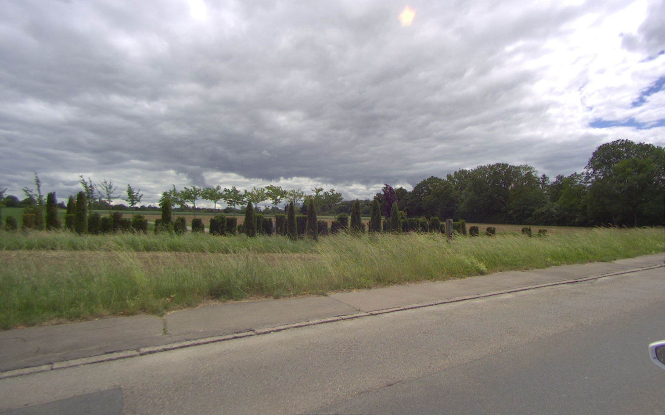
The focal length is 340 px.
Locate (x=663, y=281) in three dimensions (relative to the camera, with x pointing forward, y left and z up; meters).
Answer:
(8.62, -8.29, -1.74)

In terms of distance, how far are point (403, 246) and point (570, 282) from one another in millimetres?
4085

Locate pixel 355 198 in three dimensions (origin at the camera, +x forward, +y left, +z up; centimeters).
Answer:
(1993, -119, 66)

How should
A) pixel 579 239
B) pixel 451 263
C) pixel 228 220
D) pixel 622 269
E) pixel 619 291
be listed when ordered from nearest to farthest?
pixel 619 291, pixel 451 263, pixel 622 269, pixel 579 239, pixel 228 220

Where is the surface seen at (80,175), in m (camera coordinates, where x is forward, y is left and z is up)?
(26.87, 20.08, 2.59)

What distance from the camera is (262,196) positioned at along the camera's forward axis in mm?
27518

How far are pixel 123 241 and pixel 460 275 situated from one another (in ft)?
51.7

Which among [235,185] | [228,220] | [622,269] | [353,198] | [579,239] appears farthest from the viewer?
[235,185]

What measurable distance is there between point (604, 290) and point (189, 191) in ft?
86.6

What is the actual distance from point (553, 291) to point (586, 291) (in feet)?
2.71

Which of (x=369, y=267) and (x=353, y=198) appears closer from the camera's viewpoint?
(x=369, y=267)

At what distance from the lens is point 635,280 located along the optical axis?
28.0 feet

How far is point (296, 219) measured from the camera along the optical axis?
21.1 metres

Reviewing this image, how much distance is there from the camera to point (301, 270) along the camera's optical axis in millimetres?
7680

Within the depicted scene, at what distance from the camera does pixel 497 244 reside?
12.1m

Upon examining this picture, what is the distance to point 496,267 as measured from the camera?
9972 mm

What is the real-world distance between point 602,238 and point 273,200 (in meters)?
21.3

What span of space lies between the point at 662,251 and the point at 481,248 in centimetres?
1090

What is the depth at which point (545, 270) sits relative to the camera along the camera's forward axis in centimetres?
979

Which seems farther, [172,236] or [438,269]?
[172,236]

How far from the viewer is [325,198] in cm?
2696

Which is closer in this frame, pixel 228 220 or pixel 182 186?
pixel 228 220

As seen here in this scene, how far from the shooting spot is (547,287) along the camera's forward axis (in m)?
7.79
